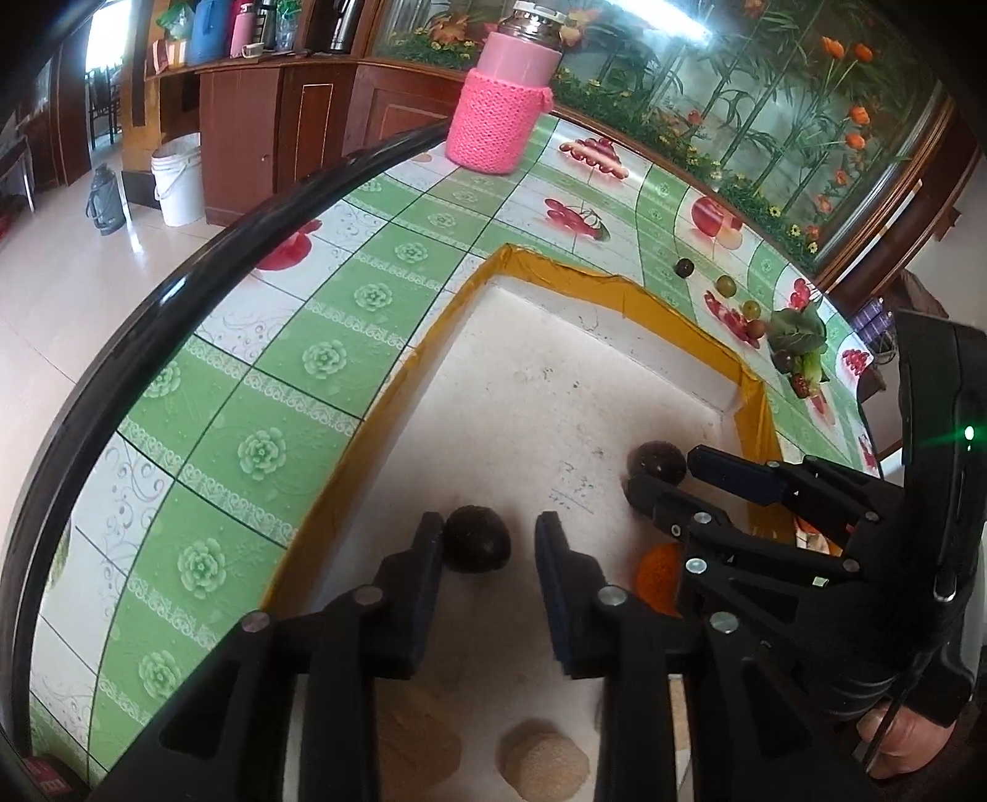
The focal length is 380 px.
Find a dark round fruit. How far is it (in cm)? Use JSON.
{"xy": [477, 548], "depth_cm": 11.4}
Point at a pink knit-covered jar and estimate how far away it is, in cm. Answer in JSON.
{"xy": [503, 111], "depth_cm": 24.3}
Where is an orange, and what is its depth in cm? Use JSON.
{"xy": [659, 577], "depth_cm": 12.9}
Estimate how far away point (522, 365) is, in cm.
18.7
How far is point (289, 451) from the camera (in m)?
0.130
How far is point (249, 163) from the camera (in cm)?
88.2
